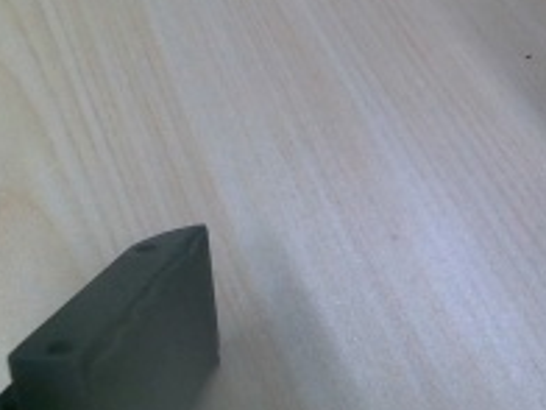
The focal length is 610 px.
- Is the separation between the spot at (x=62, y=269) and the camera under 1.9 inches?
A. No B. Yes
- A
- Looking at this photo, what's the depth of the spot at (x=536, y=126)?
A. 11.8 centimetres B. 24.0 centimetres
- A
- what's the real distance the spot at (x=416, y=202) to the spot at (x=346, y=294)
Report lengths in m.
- 0.023 metres
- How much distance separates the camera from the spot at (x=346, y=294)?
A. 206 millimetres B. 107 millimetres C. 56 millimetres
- B
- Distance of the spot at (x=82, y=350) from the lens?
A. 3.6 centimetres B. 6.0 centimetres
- B
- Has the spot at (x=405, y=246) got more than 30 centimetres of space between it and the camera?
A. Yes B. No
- B
